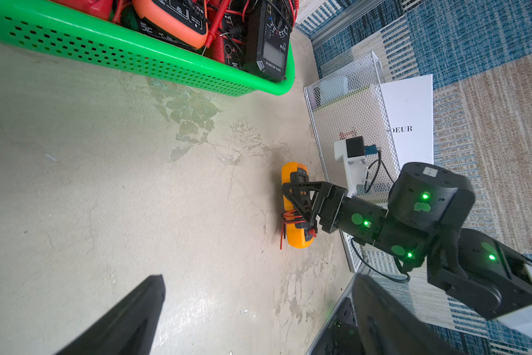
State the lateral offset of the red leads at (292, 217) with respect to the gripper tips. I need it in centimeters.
Right: 5.8 cm
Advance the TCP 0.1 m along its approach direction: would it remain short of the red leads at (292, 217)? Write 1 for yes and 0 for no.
1
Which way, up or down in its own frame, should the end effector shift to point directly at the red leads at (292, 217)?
Down
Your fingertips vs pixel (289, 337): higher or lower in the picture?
Higher
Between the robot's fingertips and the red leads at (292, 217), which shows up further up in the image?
The red leads at (292, 217)
